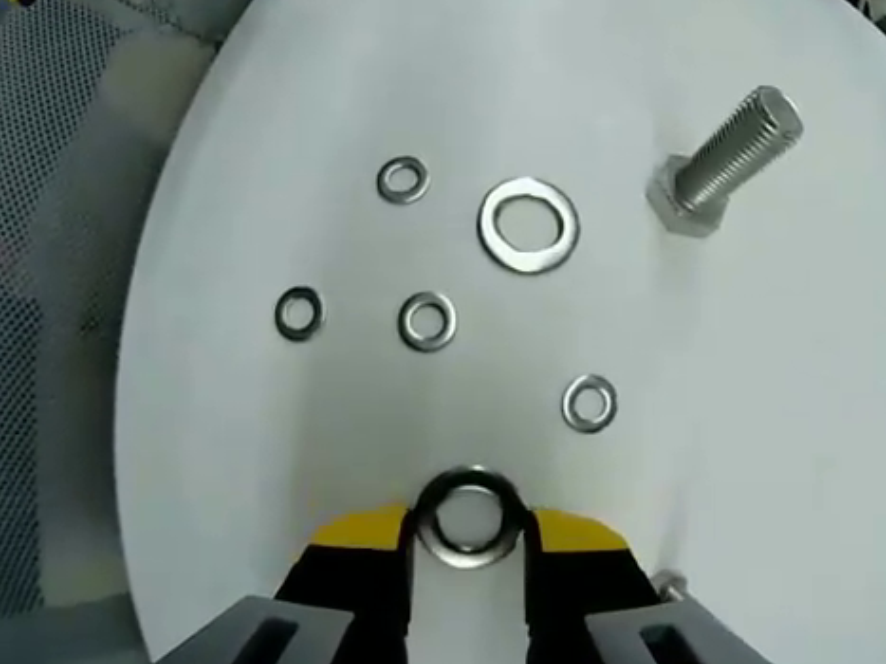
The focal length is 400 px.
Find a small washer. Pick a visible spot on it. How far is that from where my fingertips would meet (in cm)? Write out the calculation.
Where the fingertips would meet: at (467, 521), depth ≈ 12.5 cm
Small washer: at (589, 384), depth ≈ 12.6 cm
Ahead = object depth - fingertip depth = 12.6 - 12.5 = 0.1 cm
Right of the fingertips ≈ 4.0 cm
Down from the fingertips ≈ -4.6 cm
Straight-line distance = √(ahead² + right² + down²) = √(0.1² + 4.0² + (-4.6)²) = 6.1 cm
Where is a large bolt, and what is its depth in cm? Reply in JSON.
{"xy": [691, 190], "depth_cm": 11.5}
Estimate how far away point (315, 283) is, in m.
0.132
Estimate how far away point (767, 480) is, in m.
0.119
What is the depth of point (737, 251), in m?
0.131
